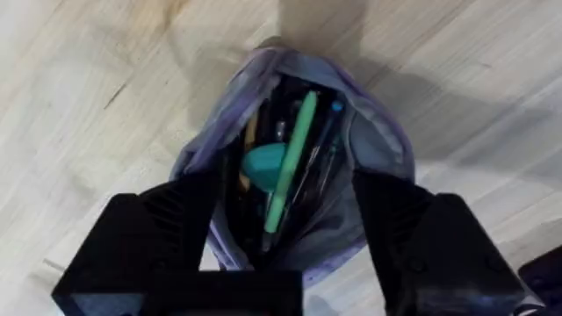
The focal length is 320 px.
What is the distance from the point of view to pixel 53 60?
249 mm

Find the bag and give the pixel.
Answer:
[369, 149]

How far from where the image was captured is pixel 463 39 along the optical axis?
22.6 centimetres

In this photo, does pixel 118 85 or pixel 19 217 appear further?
pixel 19 217

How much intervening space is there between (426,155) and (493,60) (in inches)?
3.34

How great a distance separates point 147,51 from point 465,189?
0.285 meters

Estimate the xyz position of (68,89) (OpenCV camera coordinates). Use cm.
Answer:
(-17.4, -5.1, 25.9)

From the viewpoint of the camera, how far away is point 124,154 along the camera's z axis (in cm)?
28.2

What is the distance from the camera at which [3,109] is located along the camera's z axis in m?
0.269

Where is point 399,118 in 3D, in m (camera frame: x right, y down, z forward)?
(0.090, -0.028, 0.254)

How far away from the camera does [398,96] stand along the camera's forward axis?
0.247 metres

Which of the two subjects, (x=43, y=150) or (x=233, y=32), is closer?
(x=233, y=32)

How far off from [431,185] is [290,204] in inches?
5.07

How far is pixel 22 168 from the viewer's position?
29.5cm

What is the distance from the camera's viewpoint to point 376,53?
23.4 cm

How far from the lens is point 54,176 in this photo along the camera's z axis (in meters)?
0.297

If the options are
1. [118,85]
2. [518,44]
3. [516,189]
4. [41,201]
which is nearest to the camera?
[518,44]

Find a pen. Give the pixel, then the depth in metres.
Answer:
(291,158), 0.231 metres

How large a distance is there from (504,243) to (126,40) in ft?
1.222
